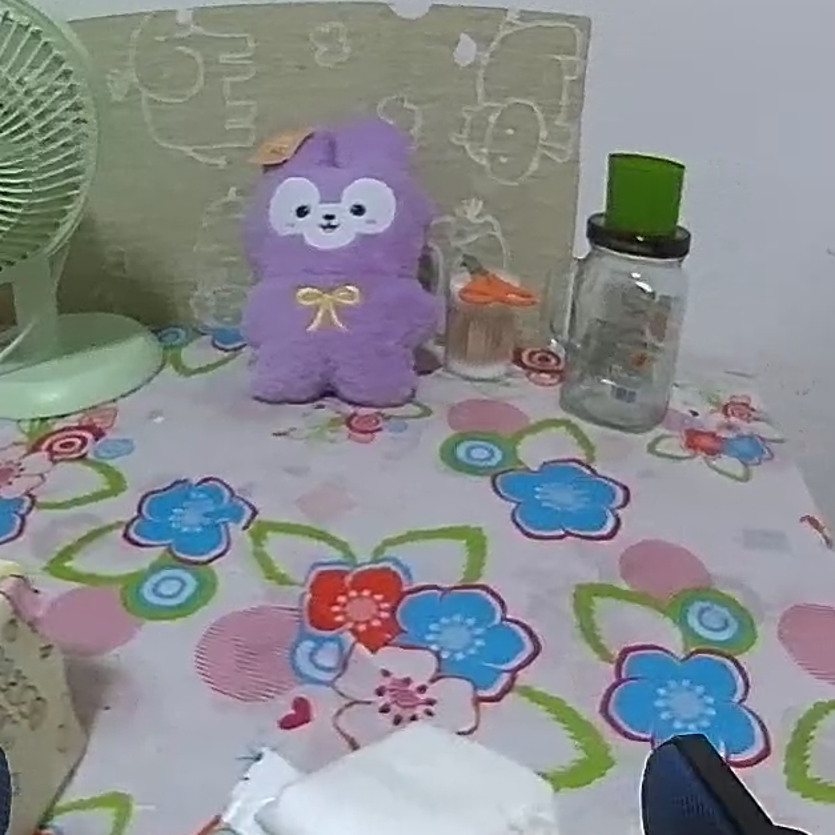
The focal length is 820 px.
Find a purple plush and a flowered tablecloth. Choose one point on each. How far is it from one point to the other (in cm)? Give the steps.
Purple plush: at (338, 269), depth ≈ 55.4 cm
Flowered tablecloth: at (465, 456), depth ≈ 52.4 cm
Gap in the image plane ≈ 15.5 cm
Depth gap = 55.4 − 52.4 = 3.0 cm
Straight-line distance = √(gap in the image plane² + depth gap²) = √(15.5² + 3.0²) = 15.8 cm
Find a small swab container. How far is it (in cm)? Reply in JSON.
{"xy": [485, 329], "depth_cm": 59.7}
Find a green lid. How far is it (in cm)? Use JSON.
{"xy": [643, 195], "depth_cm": 47.1}
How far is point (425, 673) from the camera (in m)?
0.366
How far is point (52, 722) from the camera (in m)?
0.296
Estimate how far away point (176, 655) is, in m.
0.377
